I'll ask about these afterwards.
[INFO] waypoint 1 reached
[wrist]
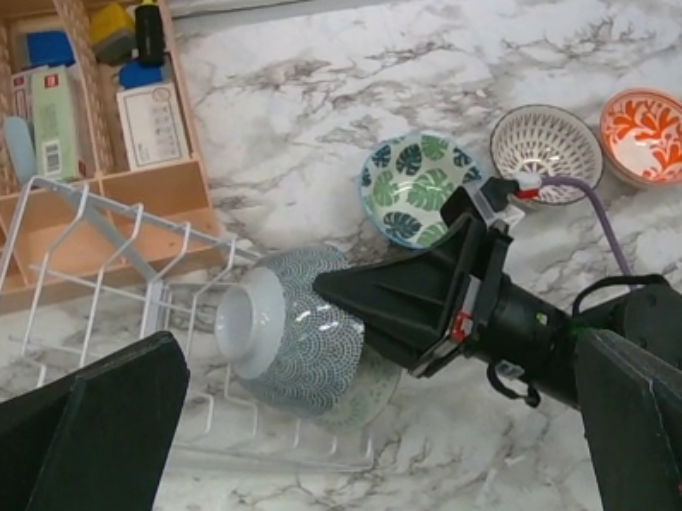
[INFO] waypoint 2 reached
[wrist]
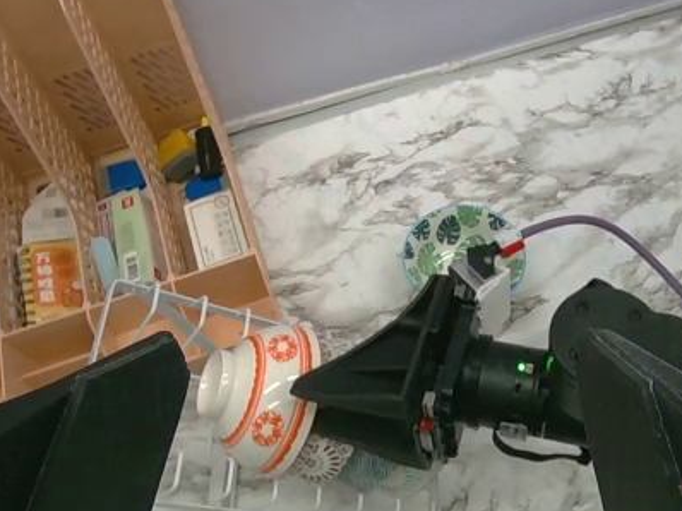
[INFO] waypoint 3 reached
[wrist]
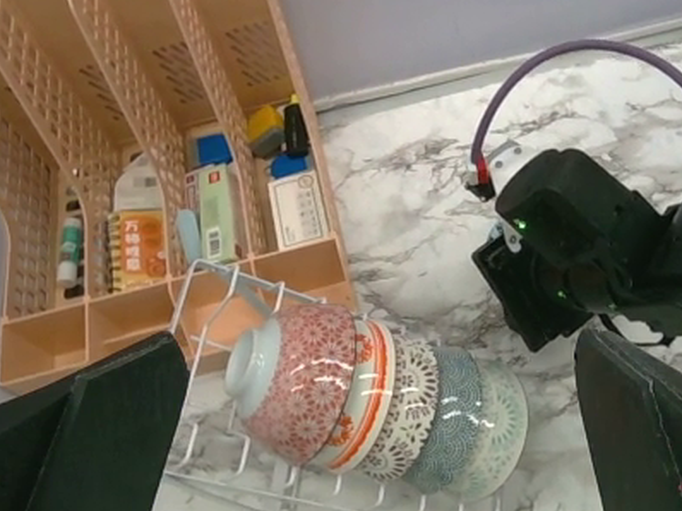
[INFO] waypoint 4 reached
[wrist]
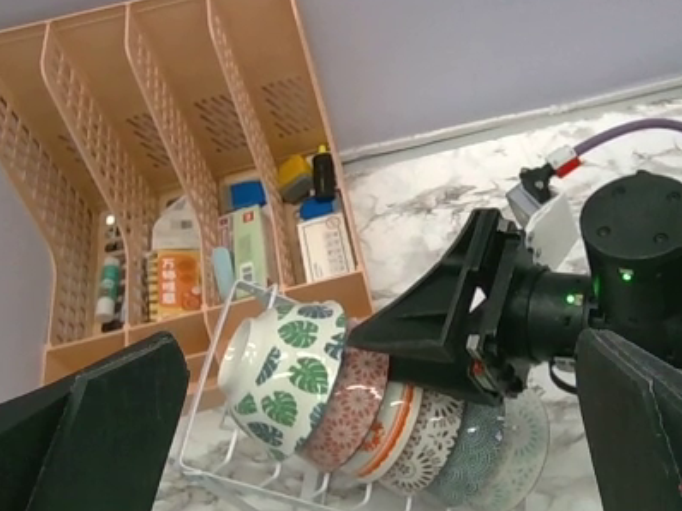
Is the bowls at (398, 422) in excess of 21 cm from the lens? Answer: Yep.
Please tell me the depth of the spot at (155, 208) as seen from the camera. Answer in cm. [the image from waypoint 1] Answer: 64.4
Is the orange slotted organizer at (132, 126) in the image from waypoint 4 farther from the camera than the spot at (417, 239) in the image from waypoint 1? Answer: Yep.
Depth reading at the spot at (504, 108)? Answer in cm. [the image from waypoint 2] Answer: 82.1
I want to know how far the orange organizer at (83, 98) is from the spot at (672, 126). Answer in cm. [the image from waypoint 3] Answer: 65.9
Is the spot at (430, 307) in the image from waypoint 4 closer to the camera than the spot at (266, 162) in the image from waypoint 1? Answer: Yep.
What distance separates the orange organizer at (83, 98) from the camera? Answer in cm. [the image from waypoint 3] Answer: 76.8
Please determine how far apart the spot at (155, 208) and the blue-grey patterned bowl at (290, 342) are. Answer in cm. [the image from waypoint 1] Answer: 29.5
